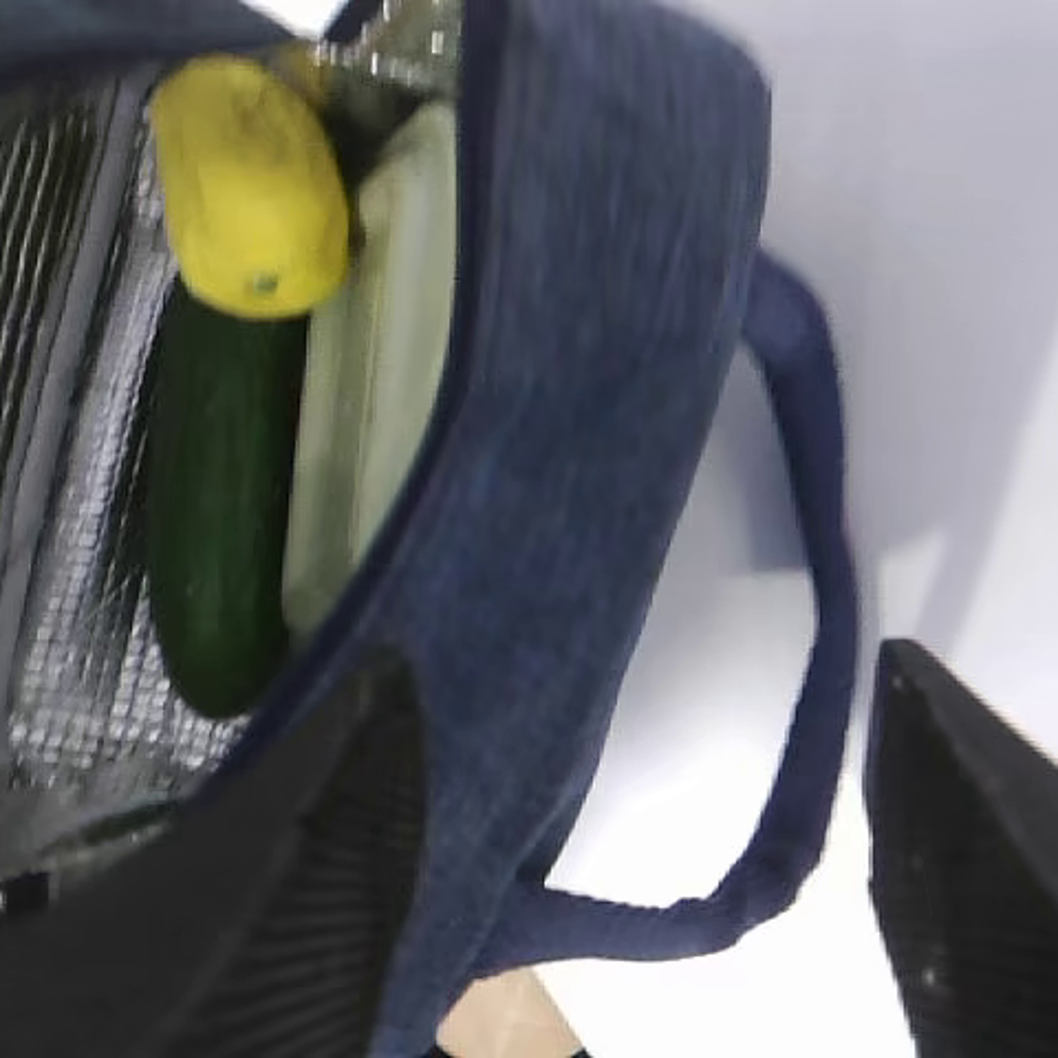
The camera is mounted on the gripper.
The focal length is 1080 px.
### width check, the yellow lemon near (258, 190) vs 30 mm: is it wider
Yes

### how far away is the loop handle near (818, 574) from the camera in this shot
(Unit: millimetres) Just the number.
247

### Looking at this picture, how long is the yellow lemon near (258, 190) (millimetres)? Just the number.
63

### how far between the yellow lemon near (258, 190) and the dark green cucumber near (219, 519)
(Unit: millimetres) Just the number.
97

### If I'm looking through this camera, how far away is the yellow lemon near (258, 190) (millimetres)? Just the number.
255

